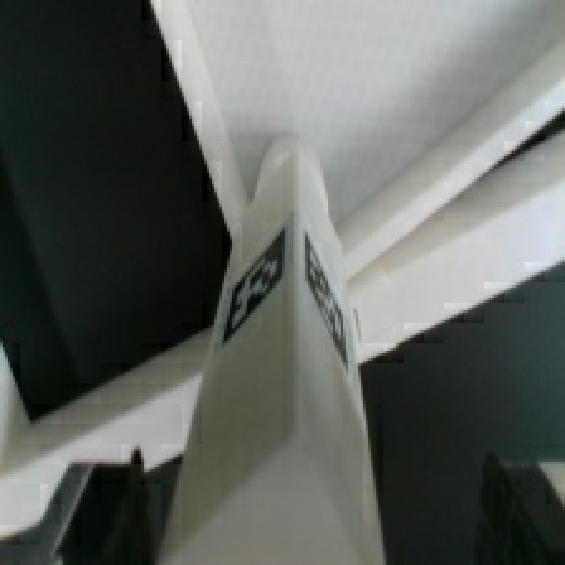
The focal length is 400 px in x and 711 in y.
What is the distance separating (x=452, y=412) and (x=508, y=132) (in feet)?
0.319

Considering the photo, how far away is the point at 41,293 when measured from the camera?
21.5 cm

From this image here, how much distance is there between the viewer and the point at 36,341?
221 millimetres

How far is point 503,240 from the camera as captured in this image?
17.5 cm

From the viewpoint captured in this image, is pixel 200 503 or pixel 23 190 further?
pixel 23 190

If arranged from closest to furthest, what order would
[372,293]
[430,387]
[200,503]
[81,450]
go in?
[200,503] < [372,293] < [81,450] < [430,387]

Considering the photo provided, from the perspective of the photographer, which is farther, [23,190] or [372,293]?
[23,190]

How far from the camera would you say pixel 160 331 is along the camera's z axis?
219mm

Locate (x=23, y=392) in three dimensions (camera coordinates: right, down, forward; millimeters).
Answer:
(-149, 37, 227)

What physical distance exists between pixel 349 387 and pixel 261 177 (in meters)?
0.096

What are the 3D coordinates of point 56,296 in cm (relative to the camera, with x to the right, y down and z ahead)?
(-12.4, 0.6, 21.5)

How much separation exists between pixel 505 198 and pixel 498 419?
85 millimetres

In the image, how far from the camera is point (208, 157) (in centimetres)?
17.0

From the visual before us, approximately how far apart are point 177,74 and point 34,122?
3.41 inches

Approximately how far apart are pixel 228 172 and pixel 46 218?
101mm

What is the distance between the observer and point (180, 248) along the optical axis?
0.208m

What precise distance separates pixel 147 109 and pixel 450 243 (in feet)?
0.478

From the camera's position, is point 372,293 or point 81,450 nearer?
point 372,293

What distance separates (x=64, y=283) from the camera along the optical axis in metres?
0.214

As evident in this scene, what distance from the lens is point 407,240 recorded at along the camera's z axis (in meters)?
0.188

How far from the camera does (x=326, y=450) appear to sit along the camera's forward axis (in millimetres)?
73

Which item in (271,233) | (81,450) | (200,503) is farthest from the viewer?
(81,450)

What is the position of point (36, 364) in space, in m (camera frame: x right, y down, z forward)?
(-0.140, 0.027, 0.224)
